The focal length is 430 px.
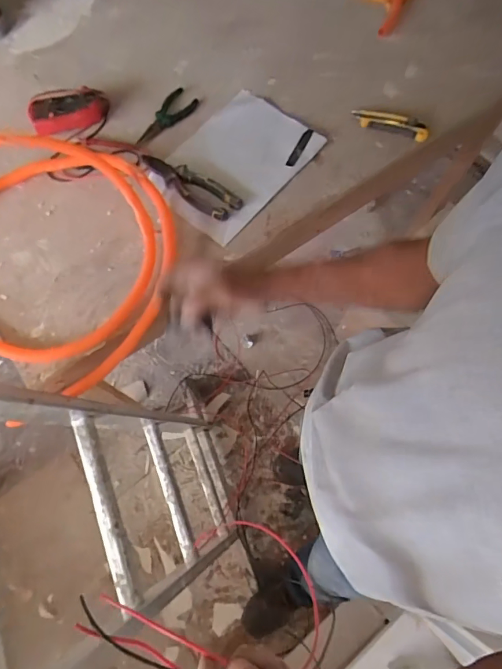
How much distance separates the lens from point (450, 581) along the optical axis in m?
0.338

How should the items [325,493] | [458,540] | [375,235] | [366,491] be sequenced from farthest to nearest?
1. [375,235]
2. [325,493]
3. [366,491]
4. [458,540]

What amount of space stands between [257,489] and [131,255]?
3.033 feet

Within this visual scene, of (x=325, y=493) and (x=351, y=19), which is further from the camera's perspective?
(x=351, y=19)

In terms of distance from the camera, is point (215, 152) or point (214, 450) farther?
point (214, 450)

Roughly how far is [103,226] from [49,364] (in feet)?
0.858

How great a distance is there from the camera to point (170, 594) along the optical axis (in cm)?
71.8

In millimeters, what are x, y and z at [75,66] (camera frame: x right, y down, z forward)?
(-356, -545, 873)

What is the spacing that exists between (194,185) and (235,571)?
1.127 metres

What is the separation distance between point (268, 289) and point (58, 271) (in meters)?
0.420

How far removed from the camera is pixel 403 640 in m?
0.896

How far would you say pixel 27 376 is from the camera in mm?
679

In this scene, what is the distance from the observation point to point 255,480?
1.388 m

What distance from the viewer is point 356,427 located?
47.1 centimetres

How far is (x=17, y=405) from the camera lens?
560 millimetres

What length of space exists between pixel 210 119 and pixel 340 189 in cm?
28.0

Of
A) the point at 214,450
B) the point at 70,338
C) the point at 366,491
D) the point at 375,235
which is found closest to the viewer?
the point at 366,491

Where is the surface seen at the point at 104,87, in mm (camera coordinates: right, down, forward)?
(-294, -498, 866)

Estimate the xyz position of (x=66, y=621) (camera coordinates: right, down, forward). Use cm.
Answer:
(-53.4, 83.3, 124.7)

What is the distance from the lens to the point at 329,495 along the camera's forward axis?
55.5 centimetres

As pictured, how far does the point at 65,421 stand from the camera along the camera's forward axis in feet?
2.325

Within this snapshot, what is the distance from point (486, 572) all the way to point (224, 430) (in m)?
1.148

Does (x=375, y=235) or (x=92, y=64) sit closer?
(x=92, y=64)
